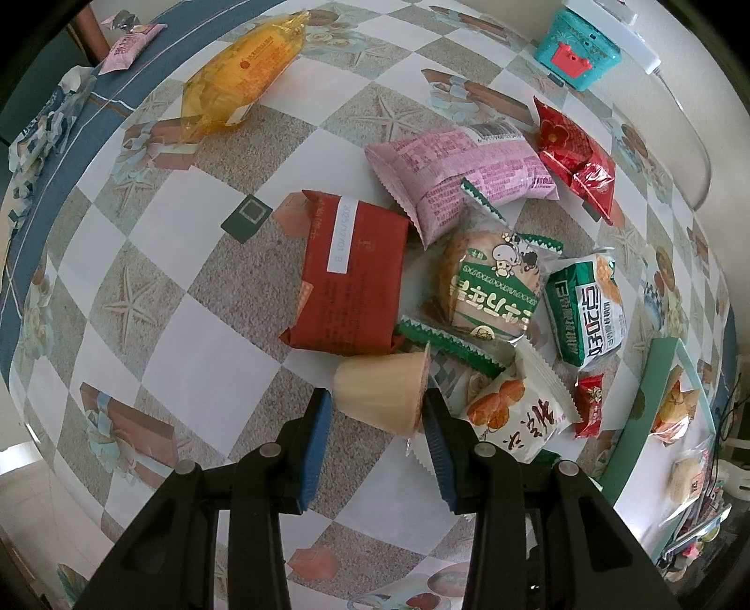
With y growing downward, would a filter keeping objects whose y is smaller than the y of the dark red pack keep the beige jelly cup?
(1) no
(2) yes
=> (1)
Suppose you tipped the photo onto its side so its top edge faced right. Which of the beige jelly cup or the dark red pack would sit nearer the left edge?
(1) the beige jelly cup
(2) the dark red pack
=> (1)
